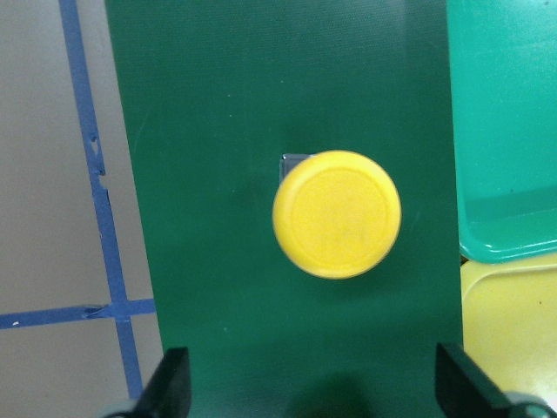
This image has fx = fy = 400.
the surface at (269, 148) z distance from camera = 18.5 centimeters
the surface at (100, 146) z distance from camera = 24.9 centimeters
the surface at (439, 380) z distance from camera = 14.2 centimeters
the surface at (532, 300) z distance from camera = 27.9 centimeters
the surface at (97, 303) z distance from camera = 26.4 centimeters
